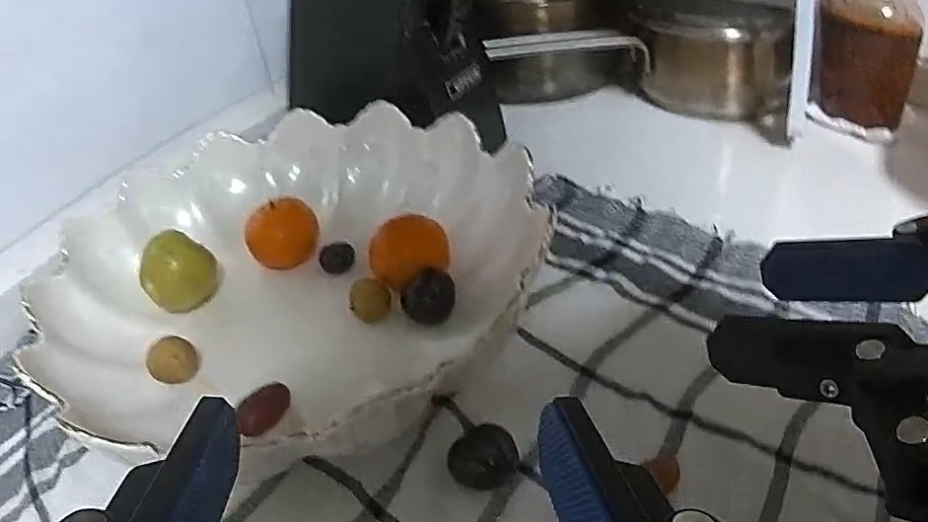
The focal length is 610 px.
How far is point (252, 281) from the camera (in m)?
0.372
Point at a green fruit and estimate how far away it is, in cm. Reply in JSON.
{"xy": [178, 273], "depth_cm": 34.0}
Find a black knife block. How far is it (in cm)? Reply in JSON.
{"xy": [365, 42], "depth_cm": 39.4}
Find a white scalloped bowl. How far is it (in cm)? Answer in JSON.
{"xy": [359, 381], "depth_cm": 29.2}
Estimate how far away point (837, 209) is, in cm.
33.5
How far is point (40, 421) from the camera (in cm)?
30.8
